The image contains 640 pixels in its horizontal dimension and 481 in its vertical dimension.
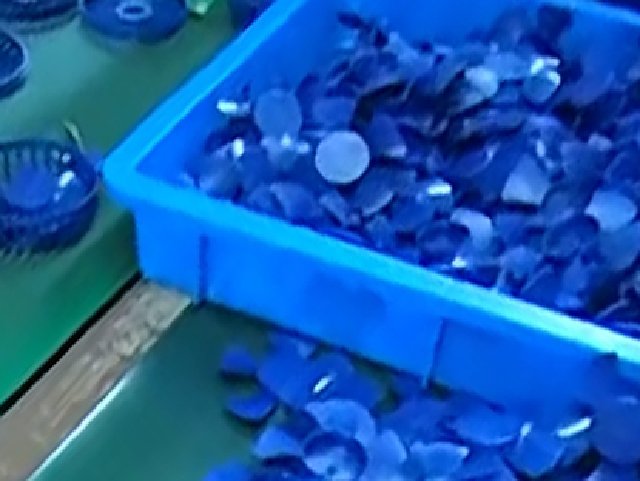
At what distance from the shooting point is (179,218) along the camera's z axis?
652mm

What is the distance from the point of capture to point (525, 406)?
2.047ft

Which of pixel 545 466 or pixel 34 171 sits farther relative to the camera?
pixel 34 171

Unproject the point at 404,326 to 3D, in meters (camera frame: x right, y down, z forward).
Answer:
(0.045, 0.046, 0.635)

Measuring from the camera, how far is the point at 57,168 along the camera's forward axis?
0.775 metres

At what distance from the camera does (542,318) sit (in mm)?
601

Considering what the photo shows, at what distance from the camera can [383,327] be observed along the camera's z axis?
0.645 m

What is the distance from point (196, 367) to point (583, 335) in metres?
0.209

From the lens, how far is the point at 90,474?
1.882ft

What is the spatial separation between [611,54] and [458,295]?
33.2 cm

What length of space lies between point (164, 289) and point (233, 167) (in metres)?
0.083

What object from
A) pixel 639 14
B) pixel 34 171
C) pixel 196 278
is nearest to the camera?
pixel 196 278

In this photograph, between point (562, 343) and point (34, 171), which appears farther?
point (34, 171)

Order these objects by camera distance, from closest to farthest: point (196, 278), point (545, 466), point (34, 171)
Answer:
1. point (545, 466)
2. point (196, 278)
3. point (34, 171)

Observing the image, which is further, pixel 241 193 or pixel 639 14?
pixel 639 14

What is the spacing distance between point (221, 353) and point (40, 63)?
0.379 m

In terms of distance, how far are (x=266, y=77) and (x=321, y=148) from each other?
6.1 centimetres

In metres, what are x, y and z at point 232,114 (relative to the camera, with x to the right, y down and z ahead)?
(-0.055, -0.078, 0.743)

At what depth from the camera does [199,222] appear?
64.7 cm

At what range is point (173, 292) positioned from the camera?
695 millimetres

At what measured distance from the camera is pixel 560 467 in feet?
1.934

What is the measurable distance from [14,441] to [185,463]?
9.0 cm

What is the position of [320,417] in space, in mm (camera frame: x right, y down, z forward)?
(0, 89, 592)
